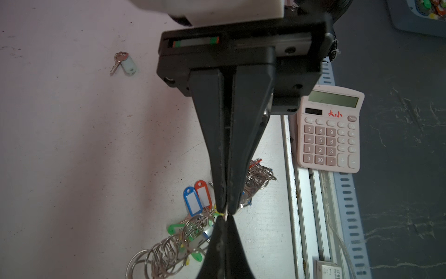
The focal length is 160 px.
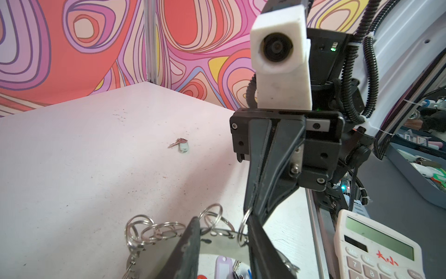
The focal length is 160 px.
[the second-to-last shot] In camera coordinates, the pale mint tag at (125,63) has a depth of 31.4 centimeters.
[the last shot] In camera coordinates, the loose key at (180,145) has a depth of 40.2 centimeters.
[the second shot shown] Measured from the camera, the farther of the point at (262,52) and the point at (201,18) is the point at (201,18).
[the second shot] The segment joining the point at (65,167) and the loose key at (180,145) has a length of 21.9 centimeters.
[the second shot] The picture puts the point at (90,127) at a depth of 39.9 centimeters.
